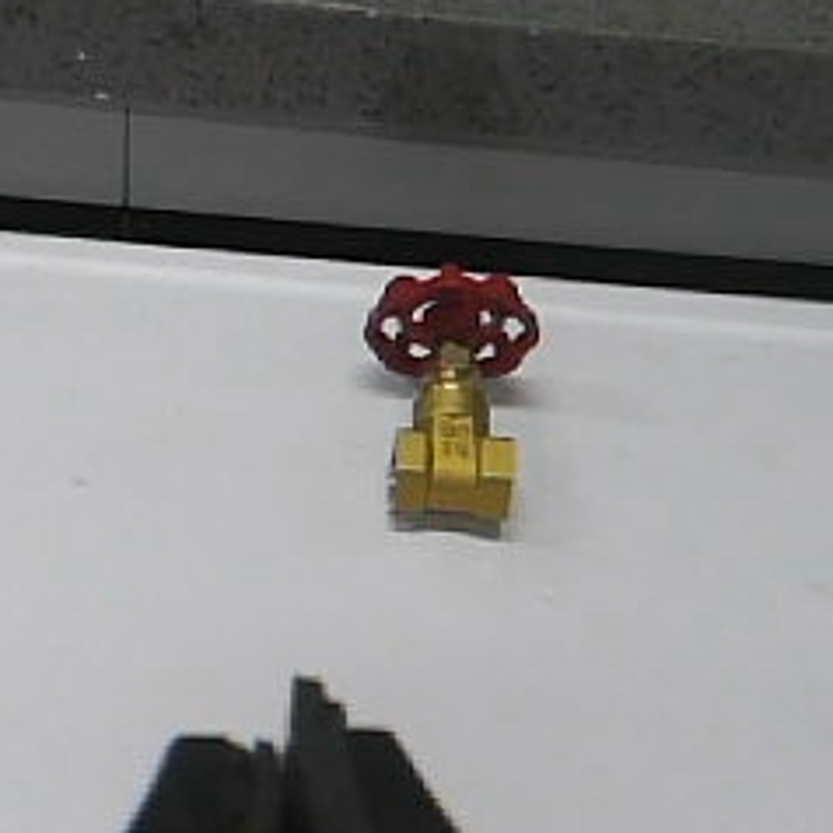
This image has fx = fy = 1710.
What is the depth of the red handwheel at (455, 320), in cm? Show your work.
Real span ≈ 5.2 cm
Edge pixels: (369, 320), (537, 320)
Span in pixels = 537 - 369 = 168 px
Depth = focal length · real span / span in pixels = 1710 · 5.2 / 168 = 52.9 cm
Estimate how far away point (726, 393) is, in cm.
54.0
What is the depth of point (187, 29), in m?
0.519
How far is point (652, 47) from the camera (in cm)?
51.0
